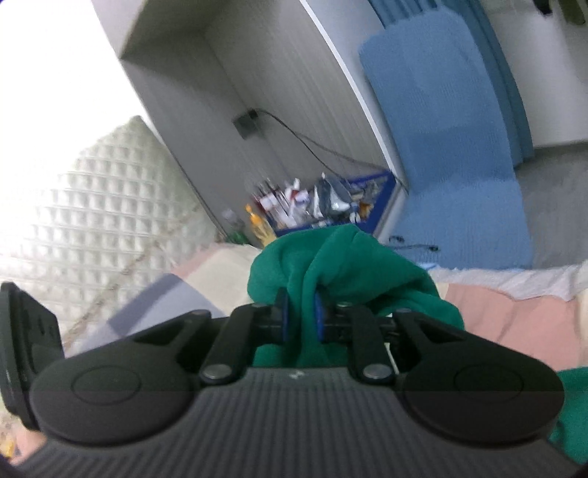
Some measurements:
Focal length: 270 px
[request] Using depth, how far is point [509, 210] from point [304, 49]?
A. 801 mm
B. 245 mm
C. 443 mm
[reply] A
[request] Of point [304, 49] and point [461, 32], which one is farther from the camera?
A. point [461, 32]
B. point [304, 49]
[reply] B
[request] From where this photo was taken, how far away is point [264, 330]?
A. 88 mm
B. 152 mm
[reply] A
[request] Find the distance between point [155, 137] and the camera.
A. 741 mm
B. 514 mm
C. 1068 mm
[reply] A
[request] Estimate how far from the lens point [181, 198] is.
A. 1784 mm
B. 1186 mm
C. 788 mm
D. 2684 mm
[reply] C
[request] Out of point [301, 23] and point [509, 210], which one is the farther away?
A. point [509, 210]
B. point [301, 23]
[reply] B
